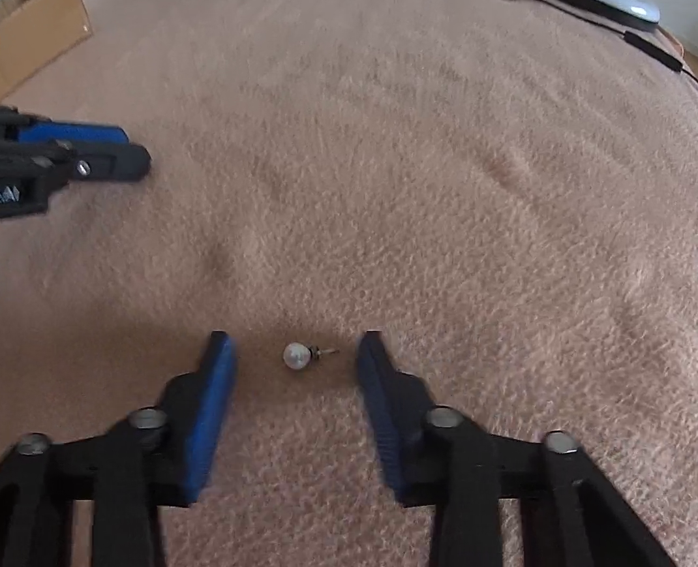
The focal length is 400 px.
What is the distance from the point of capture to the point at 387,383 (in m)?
0.10

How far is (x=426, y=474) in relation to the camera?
2.86 inches

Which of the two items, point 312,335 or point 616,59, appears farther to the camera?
point 616,59

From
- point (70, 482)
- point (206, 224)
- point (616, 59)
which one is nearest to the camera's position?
point (70, 482)

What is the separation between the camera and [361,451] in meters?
0.11

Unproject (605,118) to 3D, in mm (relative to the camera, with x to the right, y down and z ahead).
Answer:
(160, -93, 194)

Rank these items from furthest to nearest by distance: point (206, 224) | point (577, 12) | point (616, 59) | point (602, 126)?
point (577, 12), point (616, 59), point (602, 126), point (206, 224)

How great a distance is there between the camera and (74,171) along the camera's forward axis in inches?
4.94

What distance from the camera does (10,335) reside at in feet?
0.40

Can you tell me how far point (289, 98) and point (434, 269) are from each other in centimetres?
11.8

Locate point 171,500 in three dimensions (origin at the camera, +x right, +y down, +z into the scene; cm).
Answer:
(-3.2, 4.3, 6.4)

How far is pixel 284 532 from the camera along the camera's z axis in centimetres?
9.9

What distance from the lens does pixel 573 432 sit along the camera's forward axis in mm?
113

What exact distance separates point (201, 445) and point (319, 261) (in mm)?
82

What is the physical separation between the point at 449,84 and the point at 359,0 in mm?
139

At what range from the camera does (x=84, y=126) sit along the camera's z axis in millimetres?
149

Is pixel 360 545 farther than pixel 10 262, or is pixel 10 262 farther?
pixel 10 262

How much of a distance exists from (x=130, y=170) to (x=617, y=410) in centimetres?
22.0

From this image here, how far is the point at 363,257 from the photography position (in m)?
0.14

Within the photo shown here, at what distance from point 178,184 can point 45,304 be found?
78 mm

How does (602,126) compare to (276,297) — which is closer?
(276,297)

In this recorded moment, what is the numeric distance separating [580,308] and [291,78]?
0.602 ft

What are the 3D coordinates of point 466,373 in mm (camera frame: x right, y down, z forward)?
(38, 30, 125)
